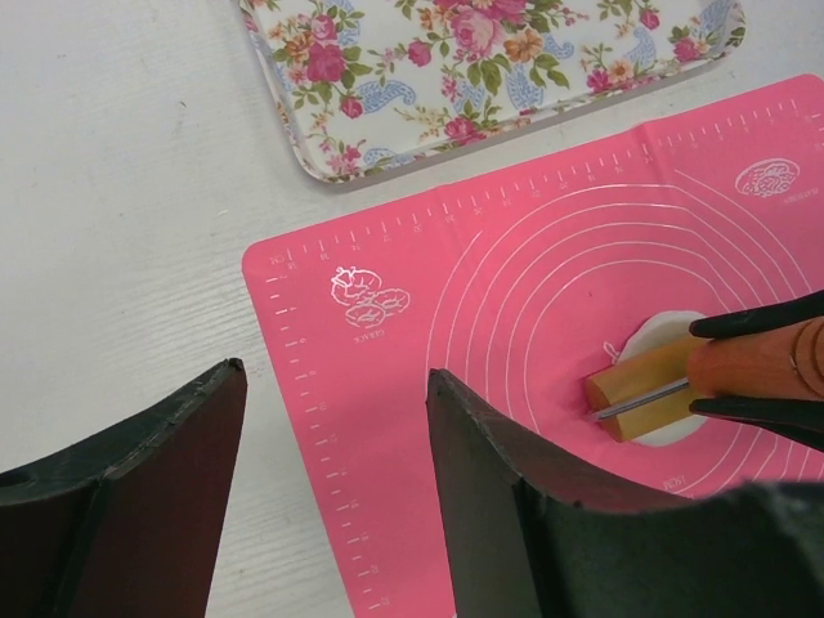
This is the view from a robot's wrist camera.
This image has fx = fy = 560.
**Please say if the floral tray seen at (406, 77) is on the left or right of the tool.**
right

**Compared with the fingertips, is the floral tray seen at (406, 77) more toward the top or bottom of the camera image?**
top

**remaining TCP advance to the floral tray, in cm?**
24.3 cm

